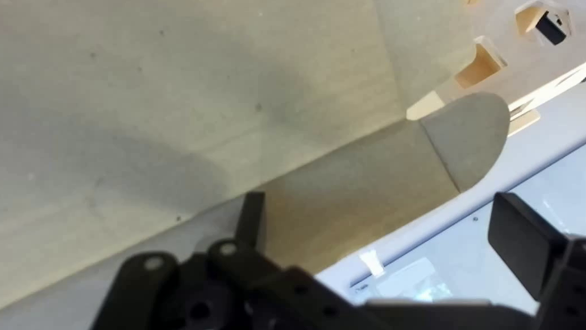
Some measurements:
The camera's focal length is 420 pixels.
closer to camera (pixel 124,80 vs pixel 475,305) - Pixel 475,305
pixel 312,58 camera depth - 16.1 cm
pixel 493,283 depth from viewpoint - 263.0 cm
pixel 557,71 to pixel 310,279 depth separation - 19.9 cm
camera range to pixel 315,188 - 17.1 cm
line length pixel 475,305 to pixel 315,188 - 8.5 cm
